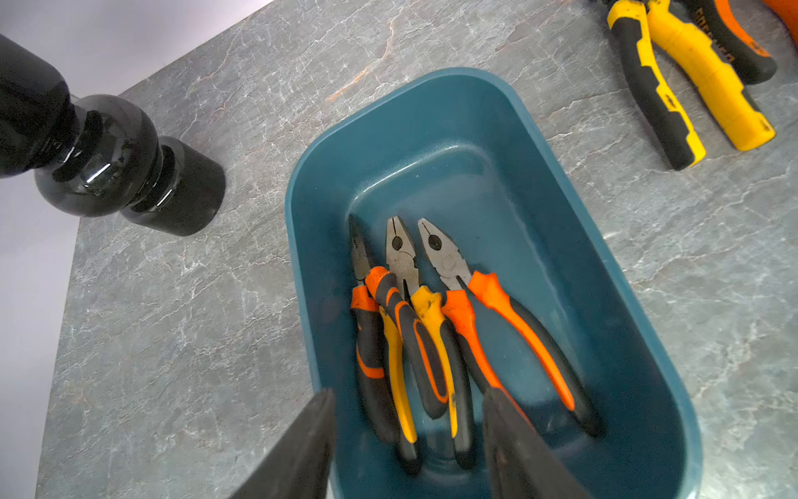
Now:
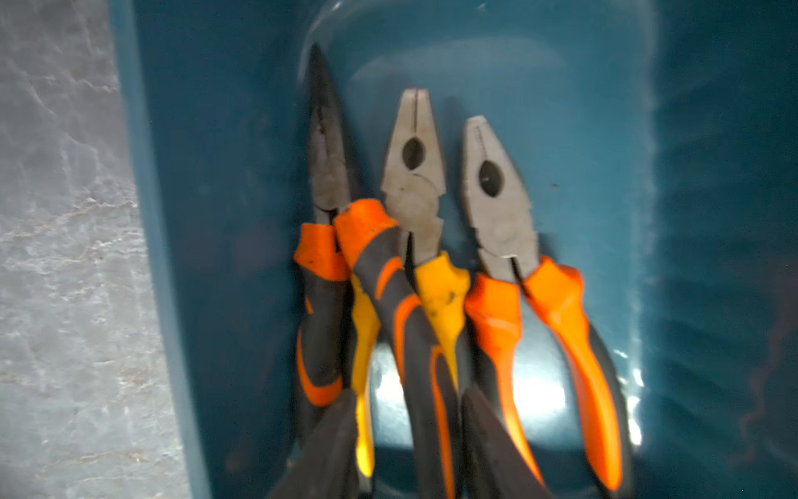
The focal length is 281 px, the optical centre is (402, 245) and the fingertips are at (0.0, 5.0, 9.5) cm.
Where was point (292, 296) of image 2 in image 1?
[352, 330]
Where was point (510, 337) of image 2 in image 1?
[466, 317]
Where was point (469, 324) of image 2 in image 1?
[447, 320]
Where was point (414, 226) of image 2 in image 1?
[405, 275]
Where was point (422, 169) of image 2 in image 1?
[402, 248]
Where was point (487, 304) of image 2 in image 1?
[449, 303]
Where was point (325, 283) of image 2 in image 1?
[366, 312]
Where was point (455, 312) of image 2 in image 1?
[435, 313]
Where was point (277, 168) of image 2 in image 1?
[339, 268]
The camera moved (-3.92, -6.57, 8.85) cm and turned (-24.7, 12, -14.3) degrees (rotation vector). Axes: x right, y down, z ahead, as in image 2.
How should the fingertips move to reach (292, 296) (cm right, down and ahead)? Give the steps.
Same point in image 1: (352, 330)
Lens distortion: small
Without the rotation = (352, 330) rotated by (24.7, -12, 14.3) degrees = (285, 185)
Shift in y = 185 - 296 = -111 px
Pixels from centre = 185 - 245 = -60 px
Depth = (focal length · move down - pixels from centre · move ahead) / shift = (281 · (-6.57) - (-60) · 8.85) / (-111) = (-1846.17 - (-531)) / (-111) = -1315.17 / (-111) = 11.8 cm
Right of the camera ≈ -4.7 cm
Down from the camera ≈ 2.0 cm
Offset = (right, down, depth) - fingertips = (-4.7, 2.0, 11.8) - (0.0, 5.0, 9.5) = (-4.7, -3.0, 2.3) cm
Is that point where the fingertips would close? no
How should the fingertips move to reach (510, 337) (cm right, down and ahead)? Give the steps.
Same point in image 1: (466, 317)
Lens distortion: small
Without the rotation = (466, 317) rotated by (24.7, -12, 14.3) degrees = (401, 200)
Shift in y = 200 - 337 = -137 px
Pixels from centre = 200 - 245 = -45 px
Depth = (focal length · move down - pixels from centre · move ahead) / shift = (281 · (-6.57) - (-45) · 8.85) / (-137) = (-1846.17 - (-398.25)) / (-137) = -1447.92 / (-137) = 10.6 cm
Right of the camera ≈ 4.1 cm
Down from the camera ≈ 3.3 cm
Offset = (right, down, depth) - fingertips = (4.1, 3.3, 10.6) - (0.0, 5.0, 9.5) = (4.1, -1.7, 1.1) cm
Is that point where the fingertips would close? no
